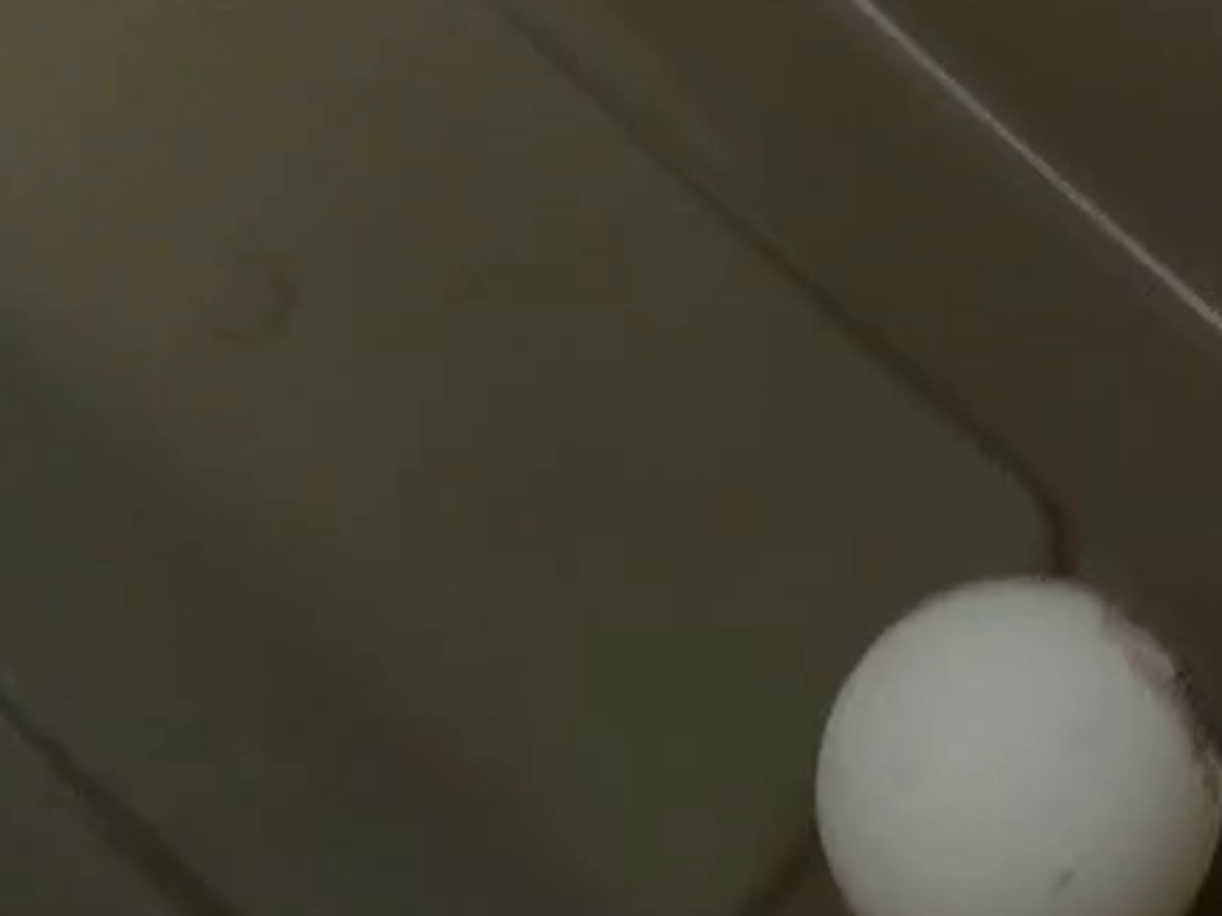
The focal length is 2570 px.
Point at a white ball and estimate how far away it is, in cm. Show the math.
Position in the image: (1016, 755)
Edges: (835, 873), (1189, 712)
Size in the image = sqrt((1189 - 835)**2 + (873 - 712)**2) = 389 px
Physical size ~ 3.7 cm
Depth = focal length * physical size / size in the image = 2570 * 3.7 / 389 = 24.4 cm
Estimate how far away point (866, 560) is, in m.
0.281
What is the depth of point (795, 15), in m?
0.309
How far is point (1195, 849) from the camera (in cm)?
24.9
